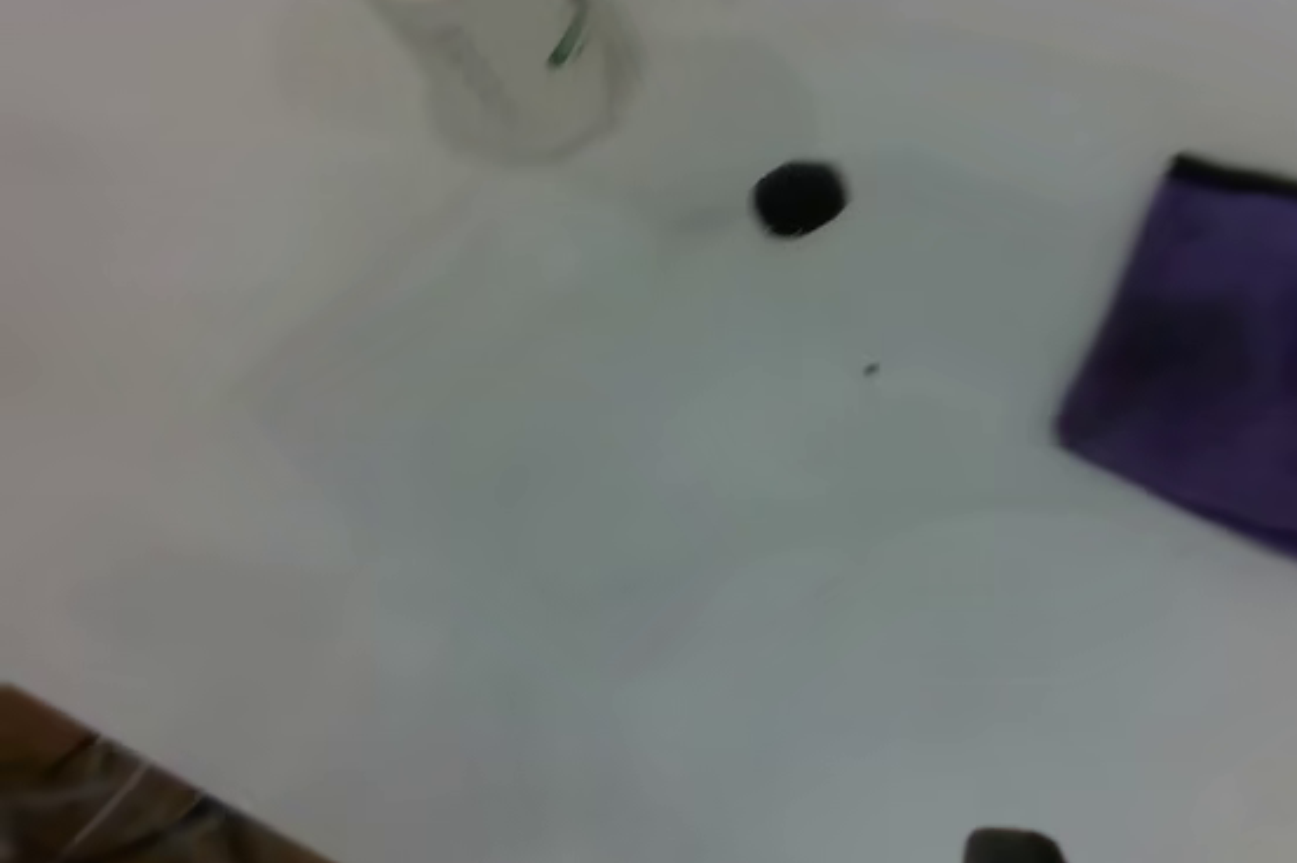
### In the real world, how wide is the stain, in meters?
Roughly 0.036 m.

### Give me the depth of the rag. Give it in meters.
Roughly 0.483 m.

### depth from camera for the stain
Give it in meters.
Roughly 0.547 m.

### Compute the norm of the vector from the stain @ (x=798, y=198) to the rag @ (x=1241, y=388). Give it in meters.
Roughly 0.178 m.

